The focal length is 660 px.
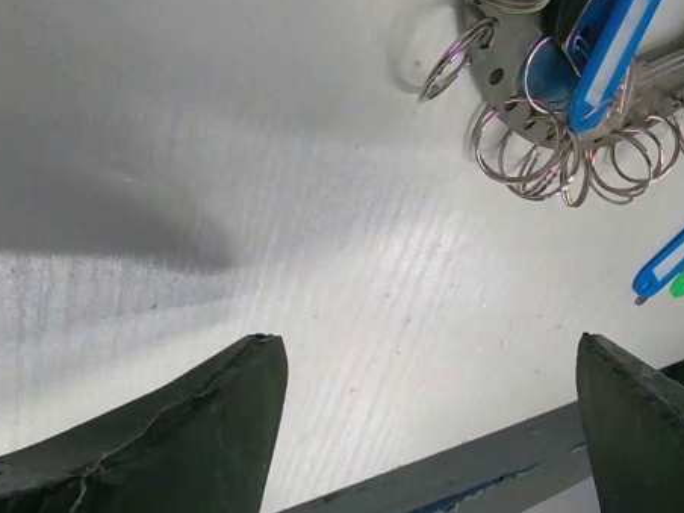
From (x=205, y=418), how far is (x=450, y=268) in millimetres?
124

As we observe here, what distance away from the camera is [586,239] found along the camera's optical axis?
246mm

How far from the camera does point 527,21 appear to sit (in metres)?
0.155

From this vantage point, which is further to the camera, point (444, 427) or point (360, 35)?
point (444, 427)

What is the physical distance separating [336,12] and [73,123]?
5.4 cm

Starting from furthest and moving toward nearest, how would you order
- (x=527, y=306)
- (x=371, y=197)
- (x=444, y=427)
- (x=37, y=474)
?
1. (x=444, y=427)
2. (x=527, y=306)
3. (x=371, y=197)
4. (x=37, y=474)

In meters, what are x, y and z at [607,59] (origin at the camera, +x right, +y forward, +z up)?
(0.069, 0.163, 0.051)

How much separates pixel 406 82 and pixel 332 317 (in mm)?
74

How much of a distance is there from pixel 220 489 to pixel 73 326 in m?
0.062

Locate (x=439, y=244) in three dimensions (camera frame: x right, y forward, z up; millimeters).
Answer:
(31, 201, 4)

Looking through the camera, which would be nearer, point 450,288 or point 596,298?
point 450,288

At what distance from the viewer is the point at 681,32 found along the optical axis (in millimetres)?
194

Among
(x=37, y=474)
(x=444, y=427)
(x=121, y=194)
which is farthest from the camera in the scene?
(x=444, y=427)

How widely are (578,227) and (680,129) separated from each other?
5.1 centimetres

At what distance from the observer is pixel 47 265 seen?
0.141 meters

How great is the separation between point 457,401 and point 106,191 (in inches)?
7.24

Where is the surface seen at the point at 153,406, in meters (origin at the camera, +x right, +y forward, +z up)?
(-0.027, 0.102, -0.022)

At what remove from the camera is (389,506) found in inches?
12.16

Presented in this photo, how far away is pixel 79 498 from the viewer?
70 millimetres

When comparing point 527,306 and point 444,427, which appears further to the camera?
point 444,427

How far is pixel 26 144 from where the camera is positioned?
0.405ft

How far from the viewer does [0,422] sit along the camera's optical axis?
16.0cm

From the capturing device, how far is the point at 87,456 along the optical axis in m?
0.083
